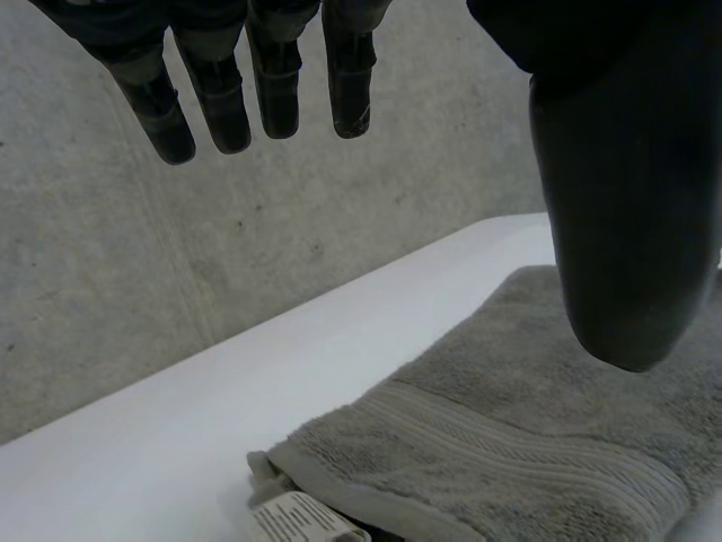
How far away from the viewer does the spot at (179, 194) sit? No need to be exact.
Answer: Depth: 60 cm.
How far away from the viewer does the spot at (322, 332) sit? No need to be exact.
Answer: Depth: 60 cm.
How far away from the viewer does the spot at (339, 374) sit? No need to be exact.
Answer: Depth: 49 cm.
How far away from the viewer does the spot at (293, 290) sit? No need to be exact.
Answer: Depth: 71 cm.
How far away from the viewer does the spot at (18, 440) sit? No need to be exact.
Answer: Depth: 49 cm.
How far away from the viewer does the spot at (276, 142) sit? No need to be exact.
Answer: Depth: 68 cm.
